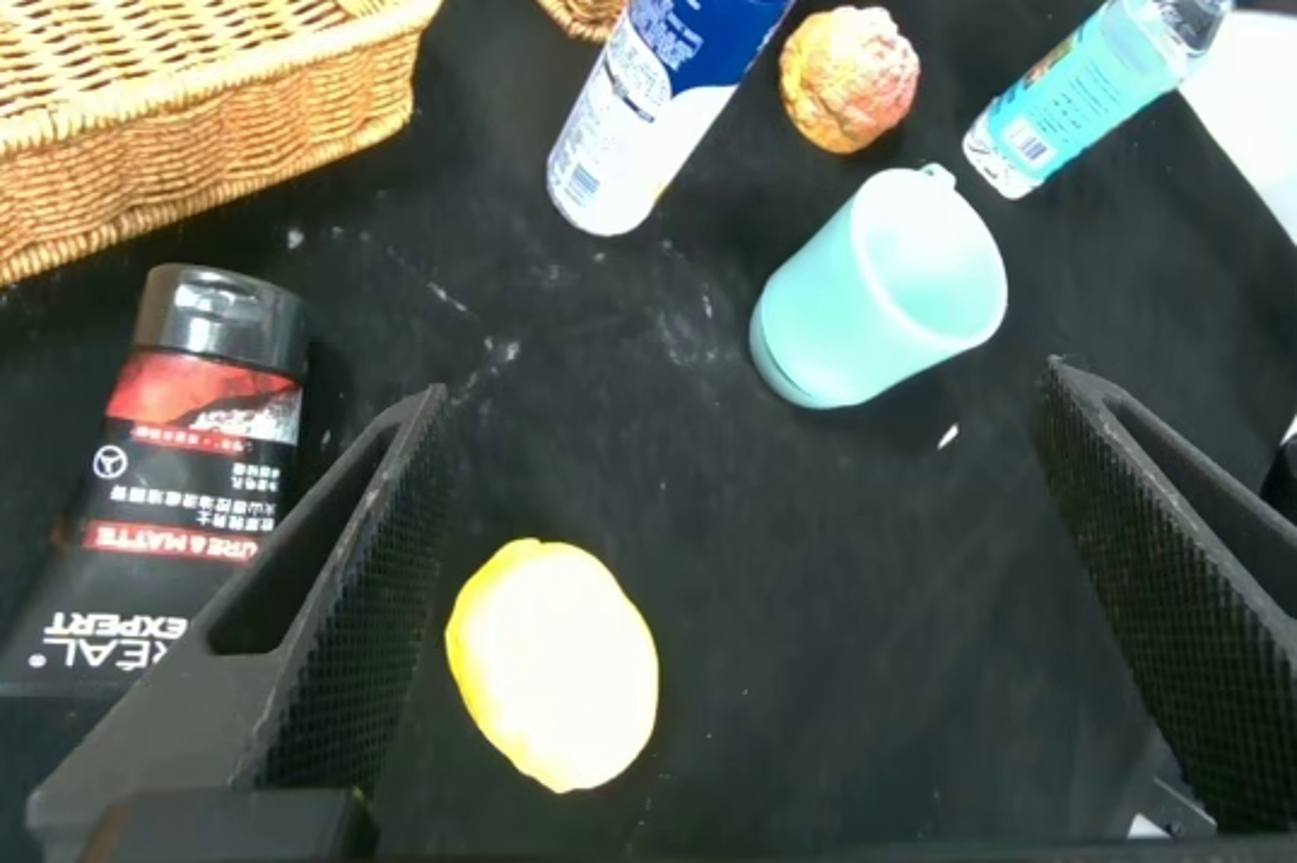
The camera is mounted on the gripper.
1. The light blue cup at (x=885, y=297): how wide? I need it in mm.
72 millimetres
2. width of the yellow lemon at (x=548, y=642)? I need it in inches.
2 inches
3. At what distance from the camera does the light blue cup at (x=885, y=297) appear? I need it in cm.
30 centimetres
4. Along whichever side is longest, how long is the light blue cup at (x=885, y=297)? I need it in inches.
4 inches
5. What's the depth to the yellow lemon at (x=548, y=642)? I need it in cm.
24 centimetres
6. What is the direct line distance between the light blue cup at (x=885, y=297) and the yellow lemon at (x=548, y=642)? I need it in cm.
17 centimetres
